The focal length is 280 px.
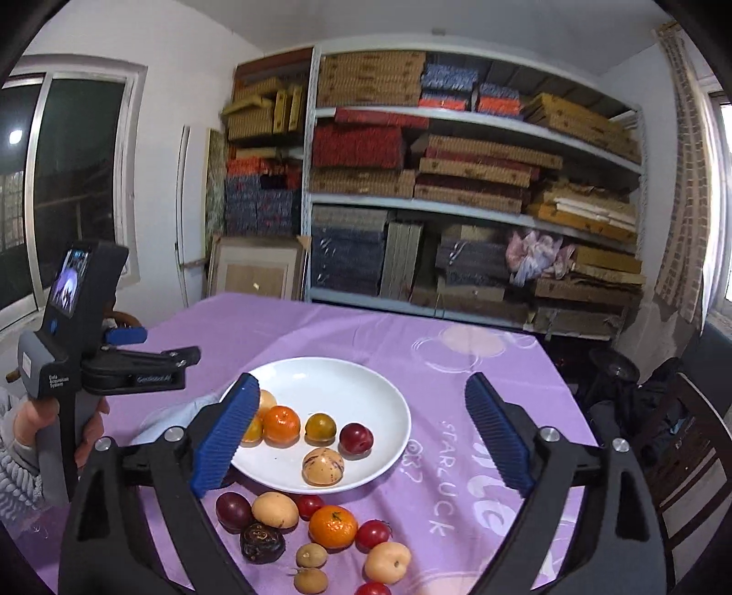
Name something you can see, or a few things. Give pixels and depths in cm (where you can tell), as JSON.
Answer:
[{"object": "dark wrinkled fruit", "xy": [262, 543]}, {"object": "dark red plum", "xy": [355, 437], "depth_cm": 29.7}, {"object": "white plate", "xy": [348, 380], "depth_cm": 43.6}, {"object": "purple-streaked yellow fruit", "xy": [323, 466], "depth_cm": 25.4}, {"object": "pale pear", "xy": [274, 510], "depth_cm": 20.0}]

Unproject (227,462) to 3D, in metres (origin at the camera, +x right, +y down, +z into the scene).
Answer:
(-0.047, 0.056, 0.078)

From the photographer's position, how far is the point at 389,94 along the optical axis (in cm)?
109.8

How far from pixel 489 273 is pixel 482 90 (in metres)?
1.003

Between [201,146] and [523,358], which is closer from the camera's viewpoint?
[523,358]

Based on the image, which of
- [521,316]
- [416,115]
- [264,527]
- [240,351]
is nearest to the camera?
[264,527]

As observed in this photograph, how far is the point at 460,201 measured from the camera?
1.213m

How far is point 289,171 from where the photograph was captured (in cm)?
178.1

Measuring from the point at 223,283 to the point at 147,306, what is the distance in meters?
0.499

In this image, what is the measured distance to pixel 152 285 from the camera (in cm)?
122.3

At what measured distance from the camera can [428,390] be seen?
446 mm

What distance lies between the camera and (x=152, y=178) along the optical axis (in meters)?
1.072

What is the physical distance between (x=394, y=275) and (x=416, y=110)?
86.1 centimetres

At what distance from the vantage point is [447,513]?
0.753 ft

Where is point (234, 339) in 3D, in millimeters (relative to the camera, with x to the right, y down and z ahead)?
(-275, 83, 566)

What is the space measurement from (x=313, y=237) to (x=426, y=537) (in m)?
1.450

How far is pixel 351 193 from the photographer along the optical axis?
4.344 ft

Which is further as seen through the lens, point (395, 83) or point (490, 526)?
point (395, 83)
